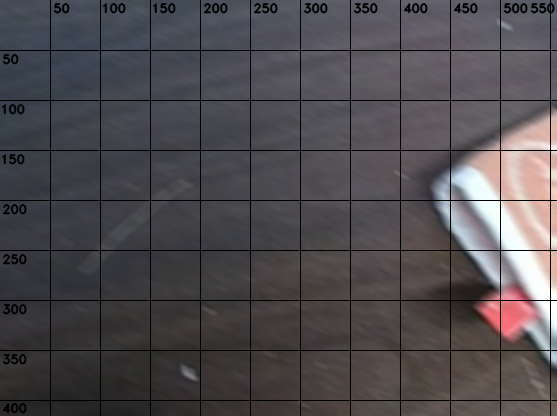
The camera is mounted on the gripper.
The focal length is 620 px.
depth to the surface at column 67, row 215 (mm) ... 229
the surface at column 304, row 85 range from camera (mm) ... 278
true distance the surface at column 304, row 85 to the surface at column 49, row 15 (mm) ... 132
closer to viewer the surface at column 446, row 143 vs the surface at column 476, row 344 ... surface at column 476, row 344
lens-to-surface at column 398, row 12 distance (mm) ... 315
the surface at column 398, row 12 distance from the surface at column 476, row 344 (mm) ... 179
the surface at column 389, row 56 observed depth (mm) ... 296
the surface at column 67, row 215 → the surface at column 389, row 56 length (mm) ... 169
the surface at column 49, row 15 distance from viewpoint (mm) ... 286
